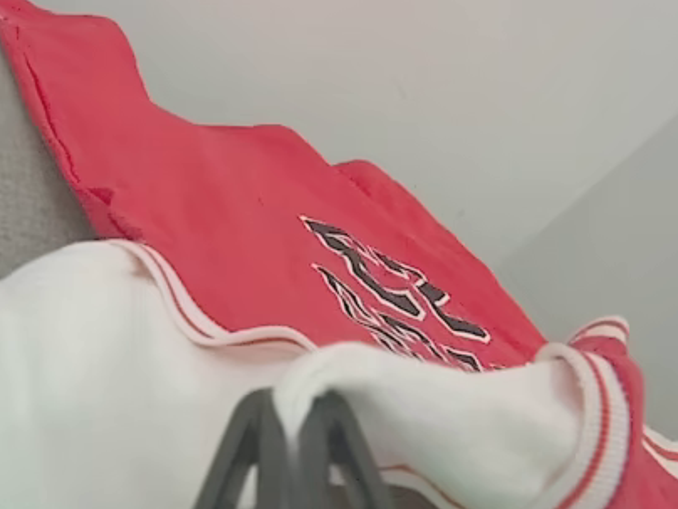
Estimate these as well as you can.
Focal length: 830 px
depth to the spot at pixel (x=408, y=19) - 61.6 centimetres
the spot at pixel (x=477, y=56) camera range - 66.0 centimetres
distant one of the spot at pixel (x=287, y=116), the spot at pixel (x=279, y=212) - The spot at pixel (x=287, y=116)
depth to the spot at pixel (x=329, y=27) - 60.2 centimetres
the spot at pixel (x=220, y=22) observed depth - 57.2 centimetres
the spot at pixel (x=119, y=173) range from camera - 29.2 centimetres
